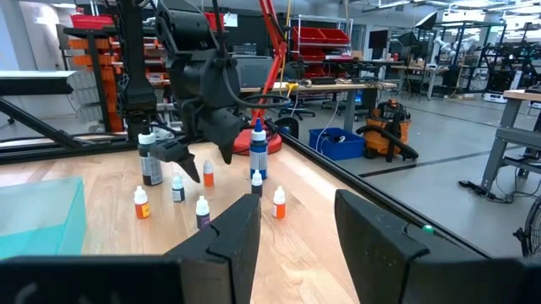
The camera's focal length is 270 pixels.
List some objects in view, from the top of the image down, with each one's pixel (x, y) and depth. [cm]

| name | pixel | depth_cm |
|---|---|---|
| red storage bin | [89, 22] | 220.2 |
| red storage bin | [332, 35] | 367.0 |
| red storage bin | [308, 35] | 354.4 |
| red storage bin | [312, 54] | 360.6 |
| red storage bin | [312, 72] | 333.3 |
| wooden workbench | [432, 75] | 495.2 |
| wooden workbench | [351, 89] | 262.2 |
| orange vacuum cleaner | [385, 132] | 284.2 |
| blue bottle | [259, 143] | 51.4 |
| blue plastic bin | [352, 147] | 294.6 |
| teal plastic container | [45, 217] | 38.0 |
| wooden workbench | [300, 259] | 33.6 |

